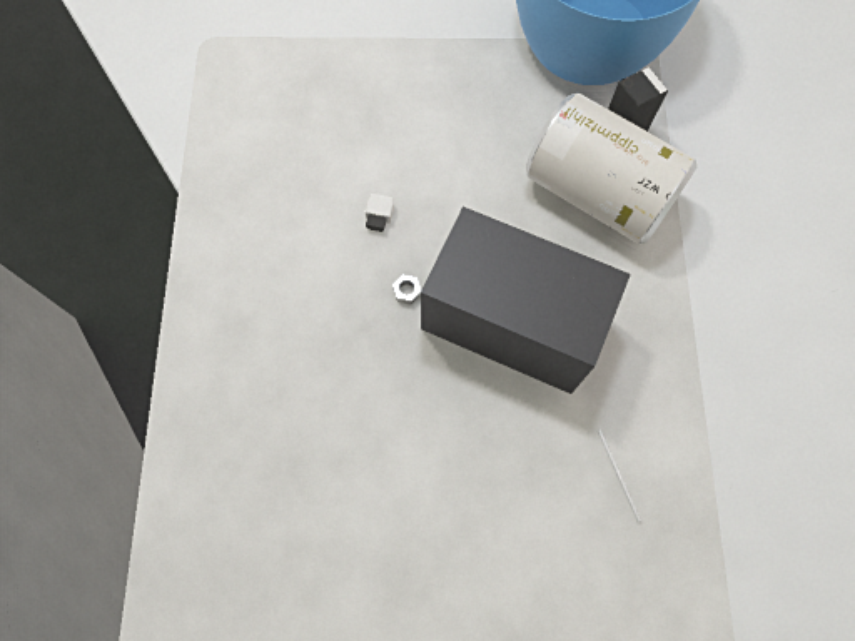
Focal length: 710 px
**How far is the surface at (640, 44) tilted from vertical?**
4 degrees

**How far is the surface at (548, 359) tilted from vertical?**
0 degrees

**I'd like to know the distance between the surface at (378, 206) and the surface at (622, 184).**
0.187 meters

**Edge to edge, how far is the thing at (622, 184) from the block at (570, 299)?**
0.052 meters

